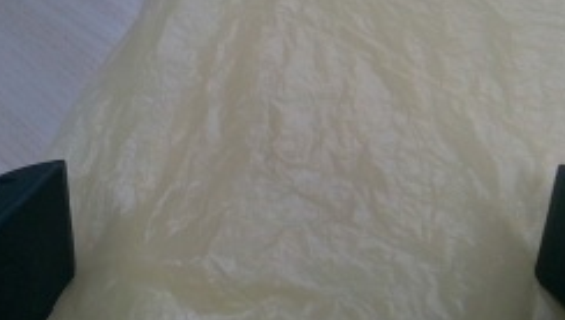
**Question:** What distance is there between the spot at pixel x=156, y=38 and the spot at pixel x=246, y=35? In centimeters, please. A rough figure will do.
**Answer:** 2 cm

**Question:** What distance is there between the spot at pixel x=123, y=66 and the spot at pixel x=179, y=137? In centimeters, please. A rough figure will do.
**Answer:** 2 cm

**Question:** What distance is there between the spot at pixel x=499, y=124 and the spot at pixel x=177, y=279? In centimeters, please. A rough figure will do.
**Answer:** 8 cm

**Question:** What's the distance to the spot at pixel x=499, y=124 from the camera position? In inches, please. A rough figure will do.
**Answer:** 5 in

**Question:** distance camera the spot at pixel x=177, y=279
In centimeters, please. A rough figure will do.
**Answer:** 10 cm

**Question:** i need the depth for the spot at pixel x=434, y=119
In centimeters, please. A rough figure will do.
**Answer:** 12 cm

